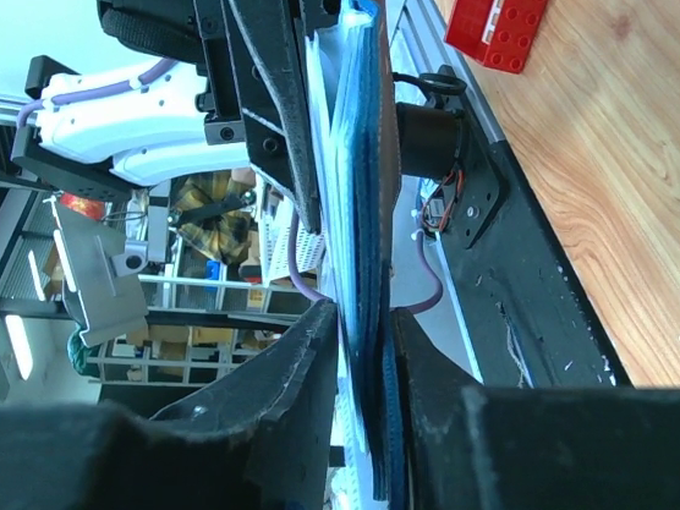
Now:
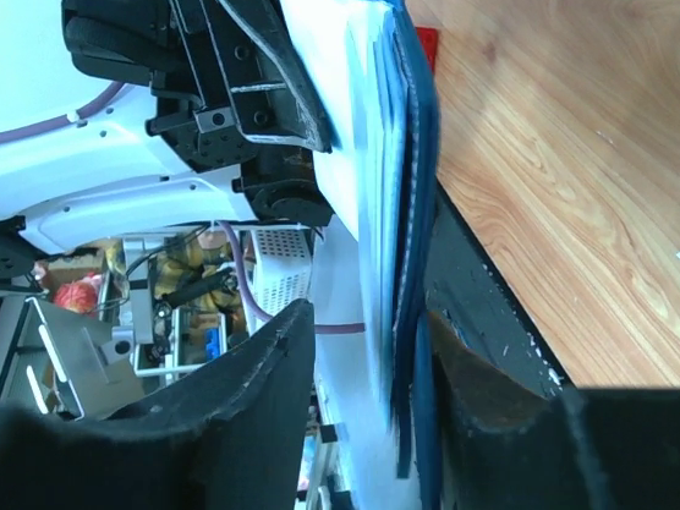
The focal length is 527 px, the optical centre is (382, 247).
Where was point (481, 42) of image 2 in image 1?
[610, 12]
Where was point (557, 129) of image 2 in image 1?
out of view
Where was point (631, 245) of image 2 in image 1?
out of view
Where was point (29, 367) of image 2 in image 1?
[32, 251]
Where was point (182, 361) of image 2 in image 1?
[182, 272]
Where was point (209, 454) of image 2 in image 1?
on the gripper
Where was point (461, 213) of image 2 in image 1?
[540, 203]
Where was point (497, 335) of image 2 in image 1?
[560, 346]
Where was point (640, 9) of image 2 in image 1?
out of view
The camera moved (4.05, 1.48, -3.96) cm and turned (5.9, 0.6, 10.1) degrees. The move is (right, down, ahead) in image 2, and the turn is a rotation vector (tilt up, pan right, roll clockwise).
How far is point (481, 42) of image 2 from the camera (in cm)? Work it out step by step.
Same point in image 1: (610, 12)
Lens distortion: small
Corrected for the turn = (610, 12) rotated by (-5.9, -0.6, -10.1) degrees = (556, 41)
Shift in x = 556 - 481 = 75 px
Pixels from centre = 556 - 382 = 174 px
Depth = (focal length × move right - pixels from centre × move ahead) / shift = (527 × 4.05 - 174 × (-3.96)) / 75 = (2134.35 - (-689.04)) / 75 = 2823.39 / 75 = 37.6 cm
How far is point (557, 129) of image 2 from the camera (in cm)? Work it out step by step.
Same point in image 1: out of view, so can't triangulate
Depth ≈ 29.1 cm
